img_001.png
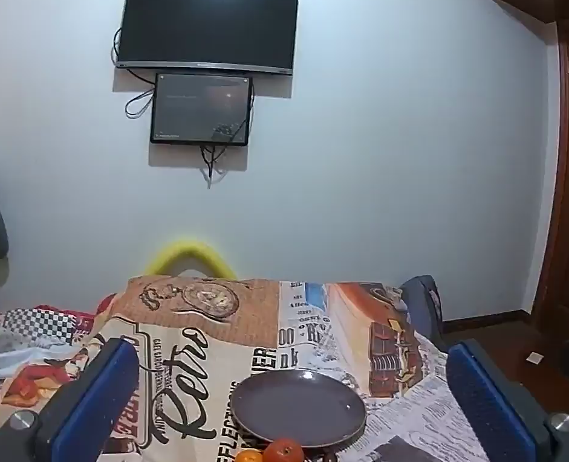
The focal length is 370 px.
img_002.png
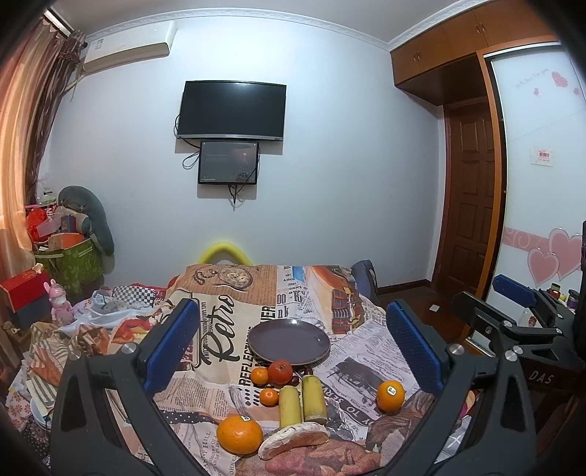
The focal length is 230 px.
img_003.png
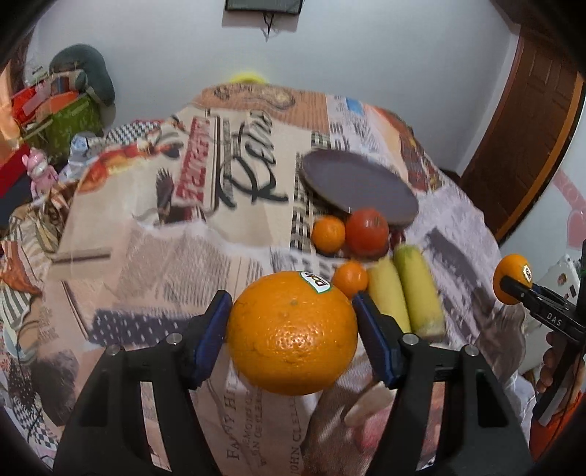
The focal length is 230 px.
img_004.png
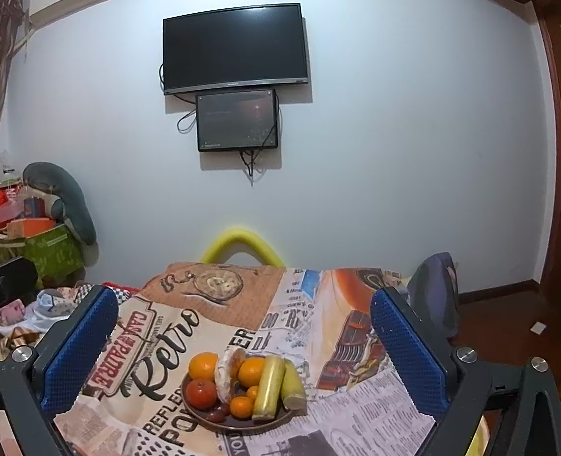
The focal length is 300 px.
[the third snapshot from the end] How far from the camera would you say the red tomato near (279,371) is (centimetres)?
Maybe 36.2 centimeters.
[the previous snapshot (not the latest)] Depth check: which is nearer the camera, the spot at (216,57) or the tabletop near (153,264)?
It looks like the tabletop near (153,264) is nearer.
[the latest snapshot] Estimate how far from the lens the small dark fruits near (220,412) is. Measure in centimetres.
It's 39.0 centimeters away.
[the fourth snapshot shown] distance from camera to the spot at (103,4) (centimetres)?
124.5 centimeters or so.
